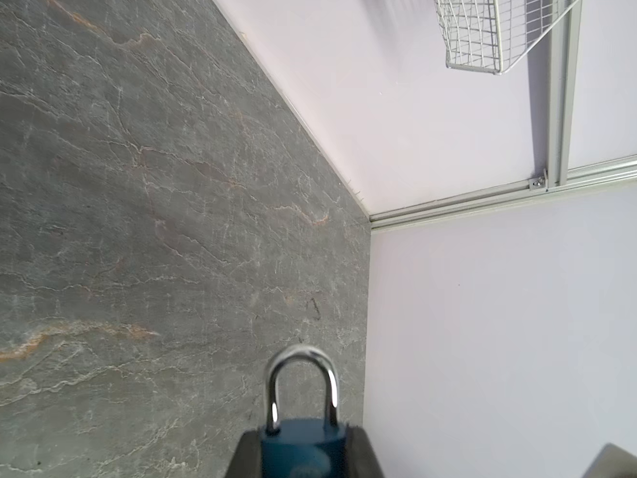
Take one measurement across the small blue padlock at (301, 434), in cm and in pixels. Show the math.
Actual size ≈ 2.4 cm
Edge pixels: (260, 434), (345, 434)
Size in the image = 345 - 260 = 85 px
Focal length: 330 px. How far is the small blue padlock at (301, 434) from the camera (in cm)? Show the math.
Depth = focal length · actual size / size in the image = 330 · 2.4 / 85 = 9.3 cm
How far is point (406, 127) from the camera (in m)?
0.62
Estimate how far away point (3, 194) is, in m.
0.23
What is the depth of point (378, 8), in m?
0.46
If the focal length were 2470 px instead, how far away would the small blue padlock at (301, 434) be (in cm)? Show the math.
Depth = focal length · actual size / size in the image = 2470 · 2.4 / 85 = 69.7 cm
